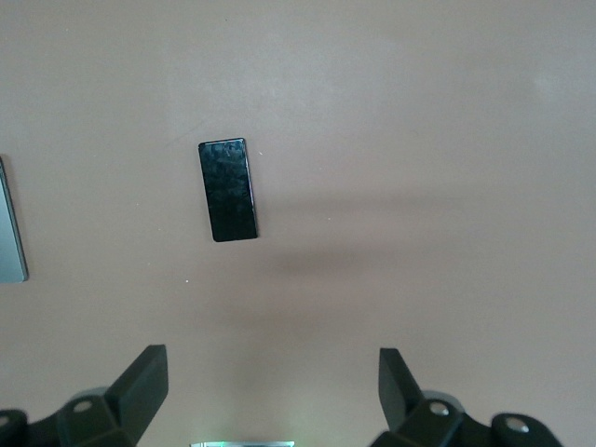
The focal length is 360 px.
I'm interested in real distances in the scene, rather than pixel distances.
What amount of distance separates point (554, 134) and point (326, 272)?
41.2 cm

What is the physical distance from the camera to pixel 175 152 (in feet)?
1.829

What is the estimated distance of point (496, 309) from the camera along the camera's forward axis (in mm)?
612

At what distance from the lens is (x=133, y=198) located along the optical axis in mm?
574

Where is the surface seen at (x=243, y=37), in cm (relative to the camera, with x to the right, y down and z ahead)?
(-8.2, -27.2, 51.9)

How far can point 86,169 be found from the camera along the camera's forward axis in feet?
1.847

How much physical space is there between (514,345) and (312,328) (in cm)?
35.7

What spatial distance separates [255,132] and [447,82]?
0.296 metres

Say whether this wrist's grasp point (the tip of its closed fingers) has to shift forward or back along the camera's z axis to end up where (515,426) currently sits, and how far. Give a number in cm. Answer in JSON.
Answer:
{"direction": "back", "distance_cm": 6.9}

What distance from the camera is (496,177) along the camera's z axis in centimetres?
56.2

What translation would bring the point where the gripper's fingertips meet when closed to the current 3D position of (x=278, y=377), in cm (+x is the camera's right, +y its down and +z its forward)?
(-2.8, 21.5, 48.2)

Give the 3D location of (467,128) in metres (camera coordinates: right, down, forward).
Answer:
(0.255, -0.148, 0.545)

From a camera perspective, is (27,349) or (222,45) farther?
(27,349)

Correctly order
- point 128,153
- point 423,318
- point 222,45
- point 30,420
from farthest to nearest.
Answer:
1. point 30,420
2. point 423,318
3. point 128,153
4. point 222,45

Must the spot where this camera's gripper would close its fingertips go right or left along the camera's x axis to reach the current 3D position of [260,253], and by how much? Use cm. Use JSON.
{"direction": "left", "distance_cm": 5.5}

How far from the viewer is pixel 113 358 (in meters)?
0.640

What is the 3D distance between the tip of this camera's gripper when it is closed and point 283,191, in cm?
42.2

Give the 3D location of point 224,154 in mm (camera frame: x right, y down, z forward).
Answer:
(-116, -109, 554)

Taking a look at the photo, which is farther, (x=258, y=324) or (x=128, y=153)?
(x=258, y=324)

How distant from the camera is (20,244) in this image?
592 mm

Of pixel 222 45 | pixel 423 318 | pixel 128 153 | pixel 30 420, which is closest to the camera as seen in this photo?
pixel 222 45

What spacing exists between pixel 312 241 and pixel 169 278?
0.813ft

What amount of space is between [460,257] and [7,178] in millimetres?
740

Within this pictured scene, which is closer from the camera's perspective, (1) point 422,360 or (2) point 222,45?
(2) point 222,45

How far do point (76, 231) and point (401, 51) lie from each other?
1.908 feet

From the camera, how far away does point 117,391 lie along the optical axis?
0.115 meters

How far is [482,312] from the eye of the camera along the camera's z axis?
614 mm
